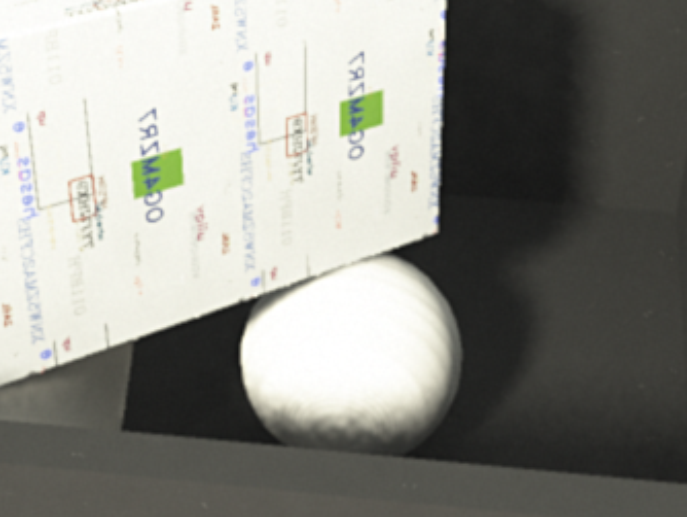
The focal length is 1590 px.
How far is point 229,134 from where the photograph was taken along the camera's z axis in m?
0.35

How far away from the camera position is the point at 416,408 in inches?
15.29

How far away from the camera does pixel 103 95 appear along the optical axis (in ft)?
1.08

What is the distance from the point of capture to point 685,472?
41.6 centimetres

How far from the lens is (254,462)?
0.833ft

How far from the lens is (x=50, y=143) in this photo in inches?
12.81
